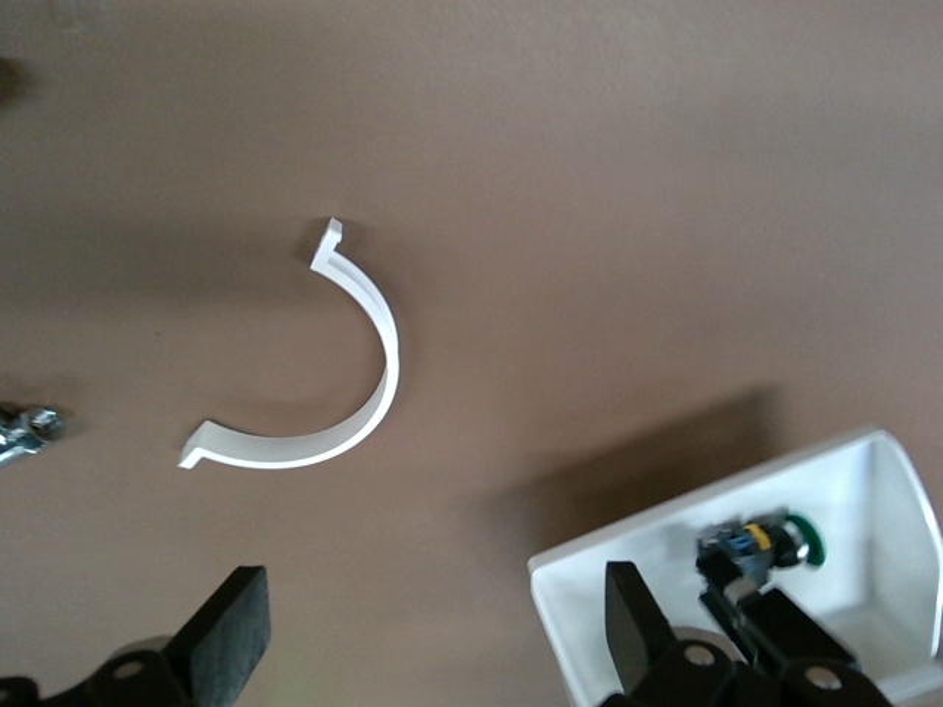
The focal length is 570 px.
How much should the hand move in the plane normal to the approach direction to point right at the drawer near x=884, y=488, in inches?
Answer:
Right: 11.9 in; down: 2.0 in.
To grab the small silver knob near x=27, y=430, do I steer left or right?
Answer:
Left.
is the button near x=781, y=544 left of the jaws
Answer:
No.
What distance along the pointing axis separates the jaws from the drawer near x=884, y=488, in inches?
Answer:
Approximately 9.4 in.
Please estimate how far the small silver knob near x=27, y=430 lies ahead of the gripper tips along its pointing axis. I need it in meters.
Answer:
Approximately 0.191 m.
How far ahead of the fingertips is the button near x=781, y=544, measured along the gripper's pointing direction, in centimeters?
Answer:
Approximately 24.6 cm.
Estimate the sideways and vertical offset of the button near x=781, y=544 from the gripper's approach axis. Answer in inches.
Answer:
Right: 9.3 in; down: 3.8 in.
